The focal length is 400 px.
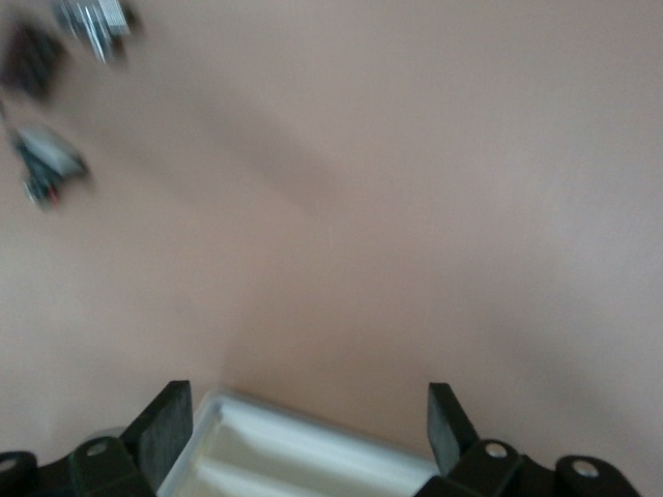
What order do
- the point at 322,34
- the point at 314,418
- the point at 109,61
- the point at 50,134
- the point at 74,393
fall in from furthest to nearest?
the point at 74,393
the point at 314,418
the point at 50,134
the point at 109,61
the point at 322,34

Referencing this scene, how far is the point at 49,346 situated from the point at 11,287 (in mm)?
77

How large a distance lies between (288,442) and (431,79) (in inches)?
15.02

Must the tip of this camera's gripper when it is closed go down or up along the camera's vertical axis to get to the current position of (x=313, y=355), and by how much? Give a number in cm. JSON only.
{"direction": "down", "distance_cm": 4.5}

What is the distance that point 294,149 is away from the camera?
350 millimetres

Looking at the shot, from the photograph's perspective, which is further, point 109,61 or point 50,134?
point 50,134

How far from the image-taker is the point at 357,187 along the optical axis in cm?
35.4

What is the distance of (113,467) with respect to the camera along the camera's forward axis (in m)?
0.096

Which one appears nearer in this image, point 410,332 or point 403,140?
point 403,140

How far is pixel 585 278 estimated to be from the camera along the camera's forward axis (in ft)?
1.164

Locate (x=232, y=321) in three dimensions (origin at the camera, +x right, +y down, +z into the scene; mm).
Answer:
(-106, 71, 416)

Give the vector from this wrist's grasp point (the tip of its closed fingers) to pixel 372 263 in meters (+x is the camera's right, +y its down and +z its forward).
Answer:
(0.045, -0.052, 0.211)

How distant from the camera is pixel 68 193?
0.390 meters

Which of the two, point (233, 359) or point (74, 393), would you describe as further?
point (74, 393)

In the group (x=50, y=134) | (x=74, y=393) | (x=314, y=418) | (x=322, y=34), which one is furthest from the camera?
(x=74, y=393)

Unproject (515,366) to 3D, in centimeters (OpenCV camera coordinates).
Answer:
(17.8, 11.1, 39.3)

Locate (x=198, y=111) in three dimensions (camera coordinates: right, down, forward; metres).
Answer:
(-0.119, -0.124, 0.349)

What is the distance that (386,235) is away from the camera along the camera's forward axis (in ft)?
1.197

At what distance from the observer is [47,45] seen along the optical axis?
13.18 inches

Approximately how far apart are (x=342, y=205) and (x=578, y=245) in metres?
0.209

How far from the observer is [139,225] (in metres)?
0.393

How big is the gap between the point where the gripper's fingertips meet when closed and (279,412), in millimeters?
312

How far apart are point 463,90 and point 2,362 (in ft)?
1.917

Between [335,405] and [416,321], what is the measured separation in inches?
5.32

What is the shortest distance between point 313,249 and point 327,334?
93mm

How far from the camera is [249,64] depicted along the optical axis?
0.331 metres

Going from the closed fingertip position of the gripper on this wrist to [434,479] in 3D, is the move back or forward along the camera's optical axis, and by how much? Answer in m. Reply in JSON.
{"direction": "back", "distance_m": 0.078}
